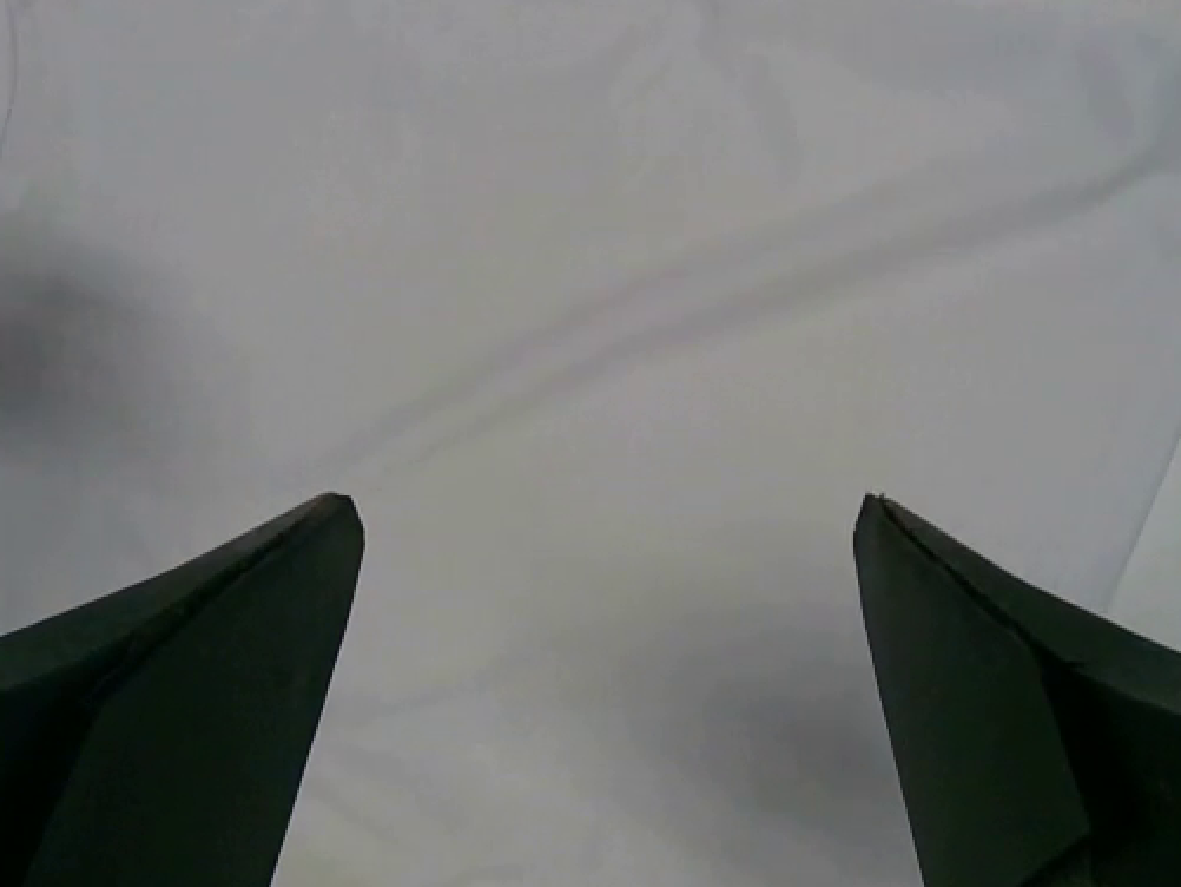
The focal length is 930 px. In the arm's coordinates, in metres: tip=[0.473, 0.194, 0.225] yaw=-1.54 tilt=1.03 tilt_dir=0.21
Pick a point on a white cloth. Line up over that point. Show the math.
White cloth: pixel (581, 237)
Spot straight below the gripper: (790, 522)
Offset right in the image ≈ -0.084 m
Offset up in the image ≈ 0.117 m
Image right, in the arm's axes = (cos(yaw), sin(yaw)) = (cos(-1.54), sin(-1.54)) = (0.031, -1.000)
Image up, in the arm's axes = (-sin(yaw), cos(yaw)) = (1.000, 0.031)
Move = offset right · image right + offset up · image up = -0.084 · (0.031, -1.000) + 0.117 · (1.000, 0.031) = (0.114, 0.088) m
Goal = tip + move = (0.473, 0.194) + (0.114, 0.088) = (0.587, 0.282) m
Distance to move = √(0.114² + 0.088²) = 0.144 m
Already lined up (within 0.02 m)? 0.144 ≥ 0.02, so no
